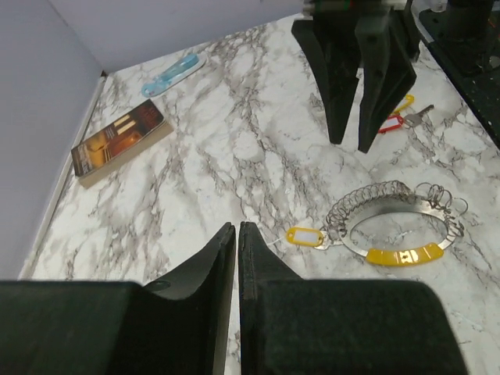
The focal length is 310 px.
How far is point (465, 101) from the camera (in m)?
0.450
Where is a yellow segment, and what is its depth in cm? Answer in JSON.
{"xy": [419, 255], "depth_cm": 33.9}
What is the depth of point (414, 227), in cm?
36.0
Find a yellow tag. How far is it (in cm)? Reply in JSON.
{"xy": [298, 236], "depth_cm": 39.5}
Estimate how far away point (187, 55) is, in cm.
74.4
